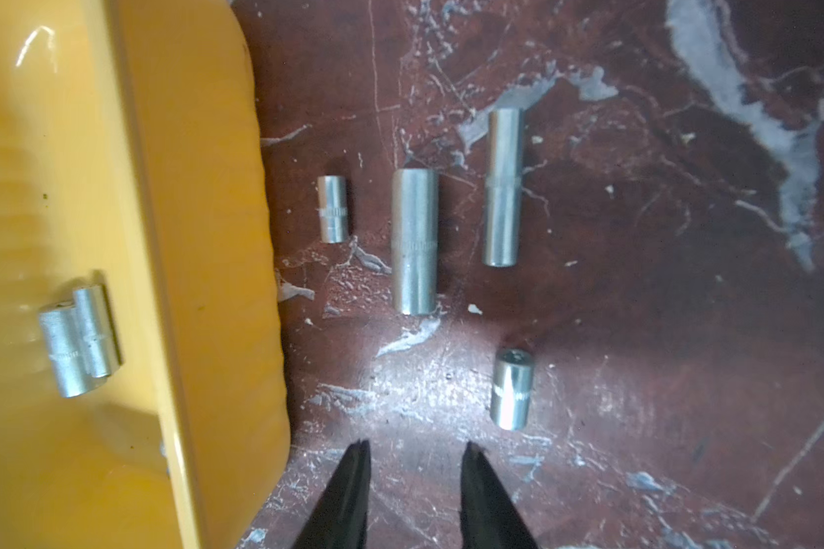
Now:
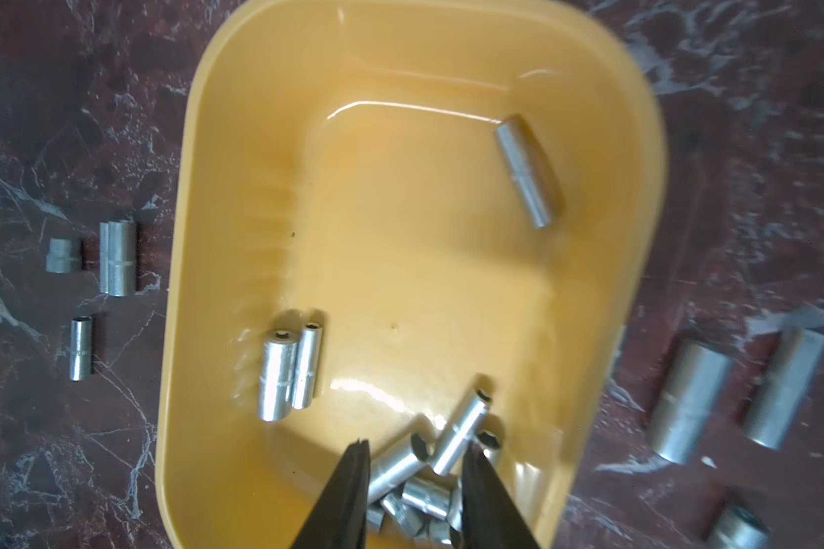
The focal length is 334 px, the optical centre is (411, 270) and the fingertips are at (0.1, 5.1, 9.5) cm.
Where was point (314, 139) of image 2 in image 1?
[21, 84]
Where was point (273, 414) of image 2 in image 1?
[77, 390]
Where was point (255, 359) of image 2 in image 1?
[40, 336]
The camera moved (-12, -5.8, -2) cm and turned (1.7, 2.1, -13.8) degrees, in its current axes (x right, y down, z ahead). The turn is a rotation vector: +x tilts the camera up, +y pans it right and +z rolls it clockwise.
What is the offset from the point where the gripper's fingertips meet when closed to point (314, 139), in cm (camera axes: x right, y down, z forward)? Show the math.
Match in image 1: (21, 84)
Lens distortion: small
Without the rotation = (21, 84) rotated by (-1.7, -2.1, 13.8) degrees = (56, -1)
Disparity in x = 56 - 314 = -258 px
Pixels from centre = 56 - 411 = -355 px
Depth = (focal length * move right - pixels from centre * move ahead) / disparity = (334 * (-12) - (-355) * (-2)) / (-258) = (-4008 - 710) / (-258) = -4718 / (-258) = 18.3 cm
Right of the camera: about -5.3 cm
Down from the camera: about -6.7 cm
Offset = (right, down, depth) - fingertips = (-5.3, -6.7, 18.3) - (0.1, 5.1, 9.5) = (-5.4, -11.8, 8.8) cm
Between the fingers? no
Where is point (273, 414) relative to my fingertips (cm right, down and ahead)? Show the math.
Match in image 1: (77, 390)
Lens distortion: small
Without the rotation = (77, 390) rotated by (-1.7, -2.1, 13.8) degrees = (27, 317)
Disparity in x = 27 - 273 = -246 px
Pixels from centre = 27 - 411 = -384 px
Depth = (focal length * move right - pixels from centre * move ahead) / disparity = (334 * (-12) - (-384) * (-2)) / (-246) = (-4008 - 768) / (-246) = -4776 / (-246) = 19.4 cm
Right of the camera: about -8.1 cm
Down from the camera: about 7.8 cm
Offset = (right, down, depth) - fingertips = (-8.1, 7.8, 19.4) - (0.1, 5.1, 9.5) = (-8.2, 2.7, 9.9) cm
Between the fingers? no
